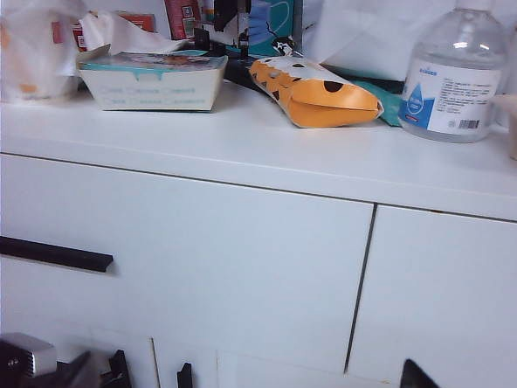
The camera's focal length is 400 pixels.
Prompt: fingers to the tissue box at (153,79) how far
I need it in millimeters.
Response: 337 mm

